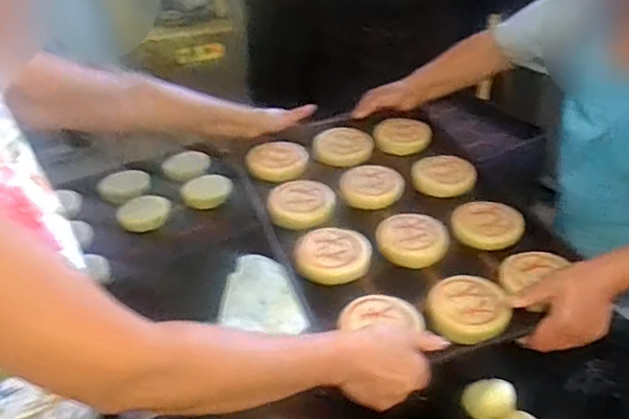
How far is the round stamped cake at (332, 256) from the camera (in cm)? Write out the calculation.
Edge pixels: (293, 255), (372, 255)
Physical span: about 11.1 cm
Span in pixels = 372 - 293 = 79 px
Focal length: about 560 px
Depth = focal length * physical span / span in pixels = 560 * 11.1 / 79 = 78.7 cm
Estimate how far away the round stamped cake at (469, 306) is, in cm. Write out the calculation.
Edge pixels: (425, 309), (512, 309)
Physical span: about 11.1 cm
Span in pixels = 512 - 425 = 87 px
Depth = focal length * physical span / span in pixels = 560 * 11.1 / 87 = 71.4 cm
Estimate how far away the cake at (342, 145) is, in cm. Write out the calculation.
Edge pixels: (311, 147), (374, 147)
Physical span: about 11.4 cm
Span in pixels = 374 - 311 = 63 px
Depth = focal length * physical span / span in pixels = 560 * 11.4 / 63 = 101.3 cm
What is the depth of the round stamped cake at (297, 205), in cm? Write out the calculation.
Edge pixels: (266, 205), (336, 205)
Physical span: about 11.1 cm
Span in pixels = 336 - 266 = 70 px
Depth = focal length * physical span / span in pixels = 560 * 11.1 / 70 = 88.8 cm
